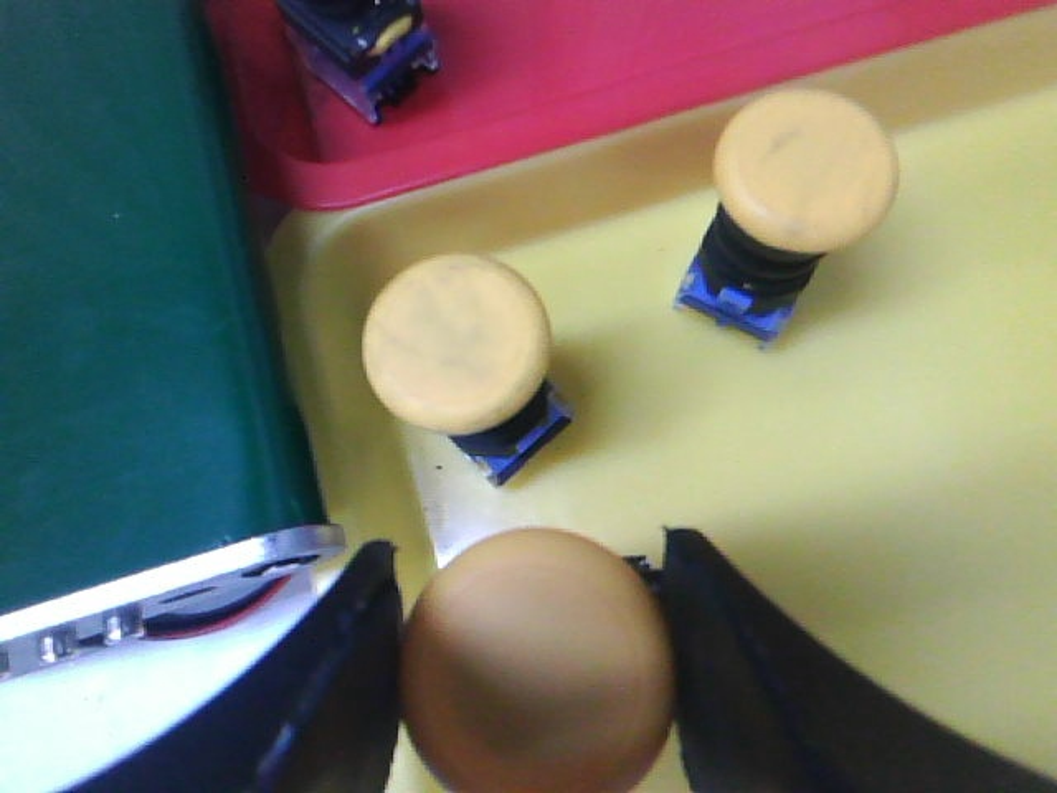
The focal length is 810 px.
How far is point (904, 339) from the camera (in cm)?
23.4
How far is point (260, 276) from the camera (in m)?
0.18
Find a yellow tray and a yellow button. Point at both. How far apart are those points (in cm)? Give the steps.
Yellow tray: pixel (867, 461), depth ≈ 22.5 cm
Yellow button: pixel (456, 331), depth ≈ 16.1 cm
Gap in the image plane ≈ 11.3 cm
Depth gap = 22.5 - 16.1 = 6.4 cm
Distance = √(gap in the image plane² + depth gap²) = √(11.3² + 6.4²) = 13.0 cm
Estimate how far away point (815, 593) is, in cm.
21.7
